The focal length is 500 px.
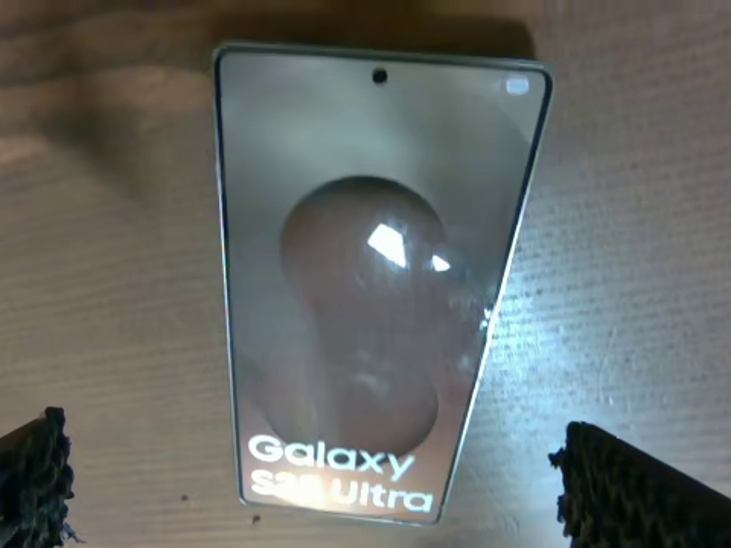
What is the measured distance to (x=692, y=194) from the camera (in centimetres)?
13.8

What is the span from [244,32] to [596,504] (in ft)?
0.408

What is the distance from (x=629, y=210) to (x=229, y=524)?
0.629 feet

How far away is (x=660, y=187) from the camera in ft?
0.450

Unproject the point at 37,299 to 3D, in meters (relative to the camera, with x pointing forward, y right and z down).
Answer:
(0.153, -0.107, 0.008)

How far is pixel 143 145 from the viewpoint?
13.0cm

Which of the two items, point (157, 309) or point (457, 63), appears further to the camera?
point (157, 309)

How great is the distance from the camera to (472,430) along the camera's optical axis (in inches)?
7.09

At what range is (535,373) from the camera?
0.168m

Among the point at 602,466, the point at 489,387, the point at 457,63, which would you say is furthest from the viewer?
the point at 489,387

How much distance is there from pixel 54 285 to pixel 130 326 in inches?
1.06

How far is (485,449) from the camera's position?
18.5 cm

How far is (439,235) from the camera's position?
0.133 meters

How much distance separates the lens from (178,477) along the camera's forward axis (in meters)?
0.193

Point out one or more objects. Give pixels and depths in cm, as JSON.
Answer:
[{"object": "phone", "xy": [370, 305], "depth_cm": 14.4}]

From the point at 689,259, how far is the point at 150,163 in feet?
0.507

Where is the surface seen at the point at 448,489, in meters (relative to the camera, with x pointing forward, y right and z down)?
(0.177, 0.029, 0.076)

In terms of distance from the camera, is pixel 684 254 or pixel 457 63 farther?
pixel 684 254
